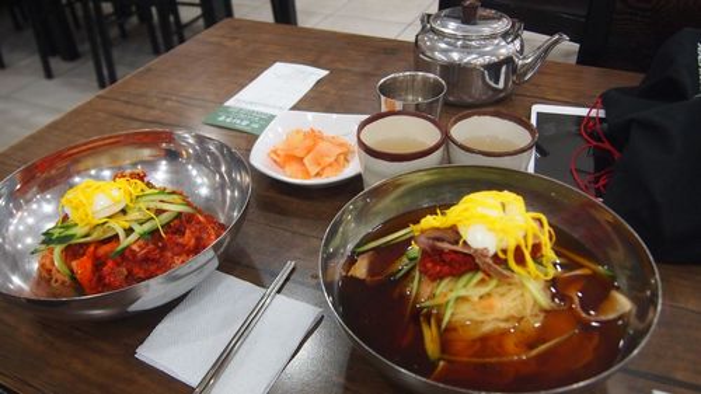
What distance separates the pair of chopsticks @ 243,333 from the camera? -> It's about 495 mm away.
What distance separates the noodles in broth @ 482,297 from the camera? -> It's about 471 mm away.
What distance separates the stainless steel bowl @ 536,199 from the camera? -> It's about 542 mm away.
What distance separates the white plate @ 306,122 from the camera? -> It's about 708 mm away.
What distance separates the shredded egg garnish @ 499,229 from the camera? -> It's about 467 mm away.
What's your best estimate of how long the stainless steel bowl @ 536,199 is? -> 227 mm, roughly.
